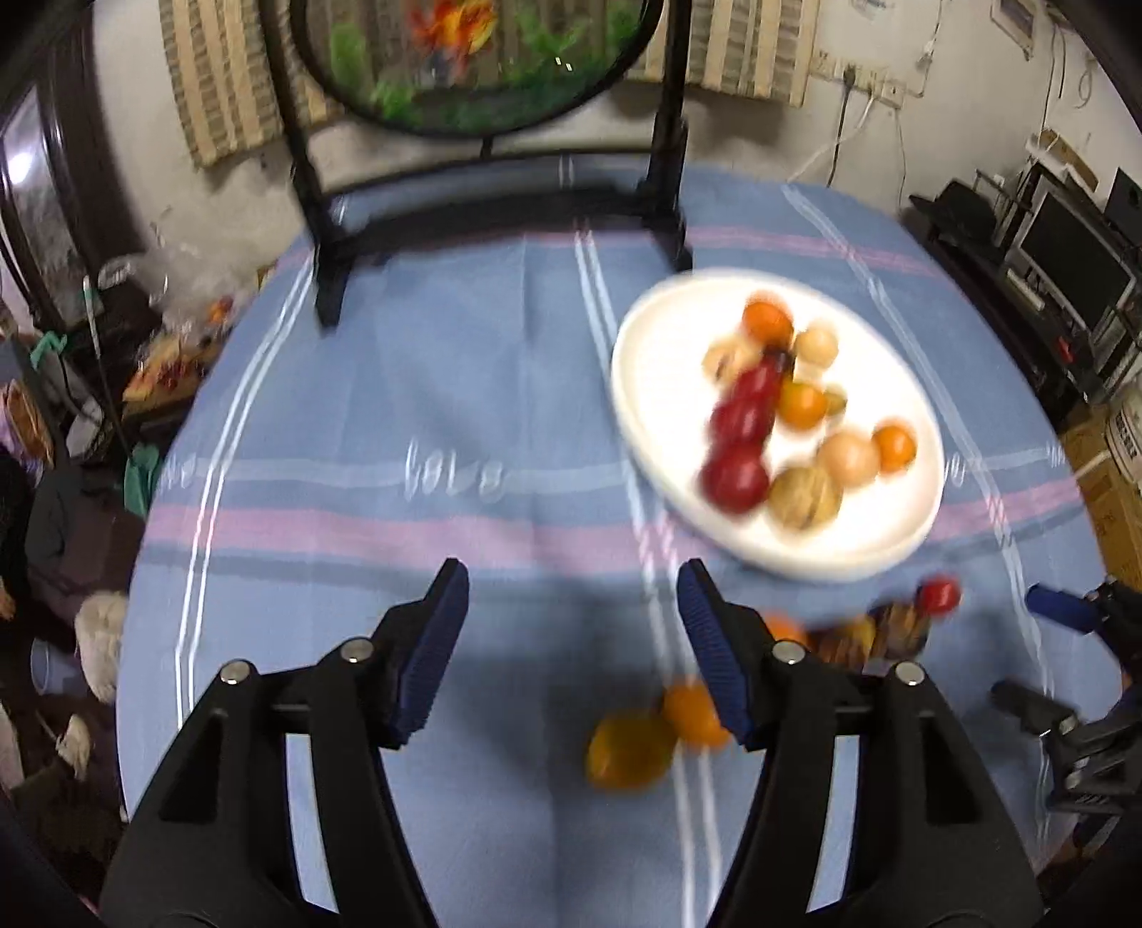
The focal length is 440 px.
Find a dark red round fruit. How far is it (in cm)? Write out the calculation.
Position in the image: (735, 478)
Edge pixels: (729, 446), (739, 515)
Apparent span = sqrt((739 - 729)^2 + (515 - 446)^2) = 70 px
Physical span: about 3.6 cm
Depth = focal length * physical span / apparent span = 440 * 3.6 / 70 = 22.6 cm
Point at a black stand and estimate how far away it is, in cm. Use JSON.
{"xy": [652, 204], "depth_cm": 38.4}
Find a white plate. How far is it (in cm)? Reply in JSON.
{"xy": [664, 397], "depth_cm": 28.0}
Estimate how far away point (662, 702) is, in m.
0.190
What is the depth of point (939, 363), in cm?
31.2
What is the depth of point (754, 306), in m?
0.295
